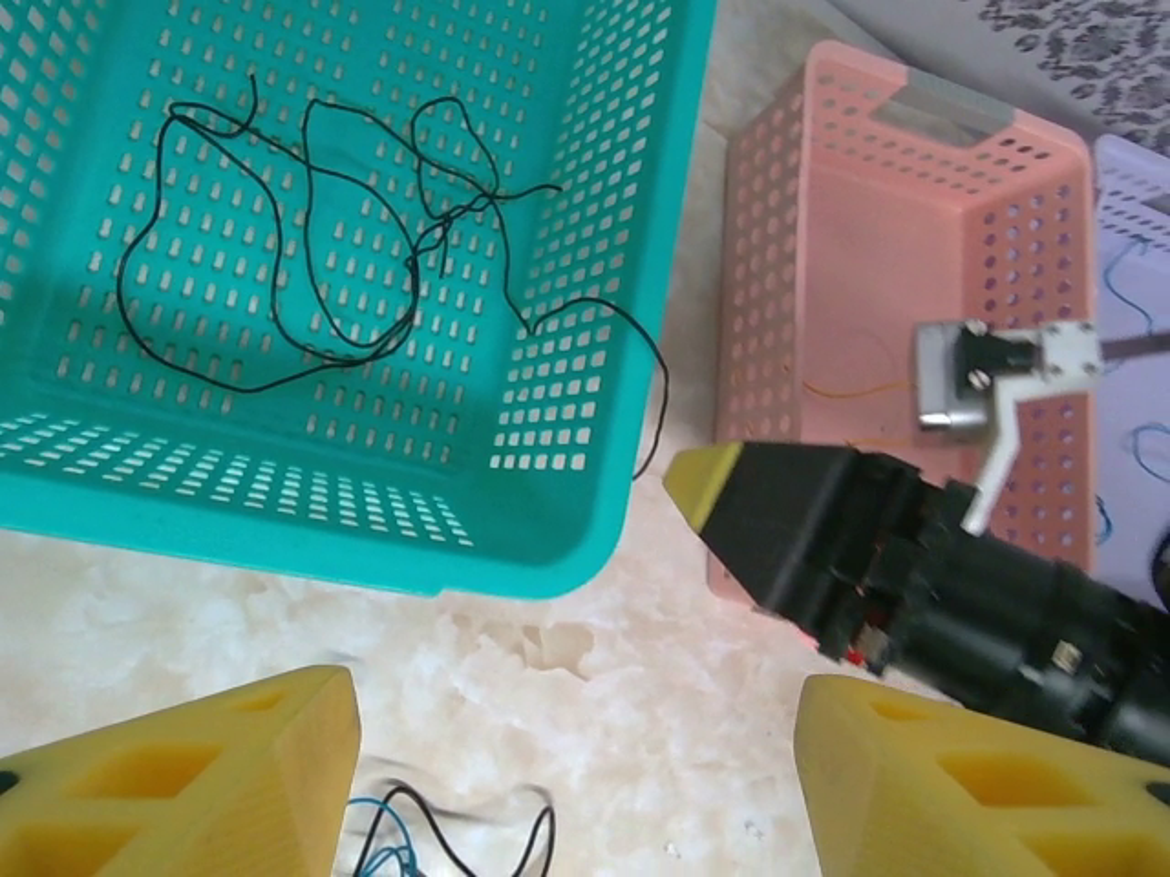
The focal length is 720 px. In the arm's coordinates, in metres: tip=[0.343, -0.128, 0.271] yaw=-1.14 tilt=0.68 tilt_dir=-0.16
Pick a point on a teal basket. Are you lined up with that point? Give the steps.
Teal basket: at (465, 464)
Spot straight below the gripper: (380, 590)
Gap right in the picture ~ 0.054 m
Gap up in the picture ~ 0.049 m
Picture right, in the arm's axes = (cos(yaw), sin(yaw)) = (cos(-1.14), sin(-1.14)) = (0.418, -0.909)
Picture up, in the arm's axes = (-sin(yaw), cos(yaw)) = (0.909, 0.418)
Move = gap right * picture right + gap up * picture up = 0.054 * (0.418, -0.909) + 0.049 * (0.909, 0.418) = (0.067, -0.029) m
New position = tip + move = (0.343, -0.128) + (0.067, -0.029) = (0.410, -0.157) m
Length of the move = sqrt(0.067**2 + (-0.029)**2) = 0.073 m
Lined up (within 0.02 m)? 0.073 >= 0.02, so no
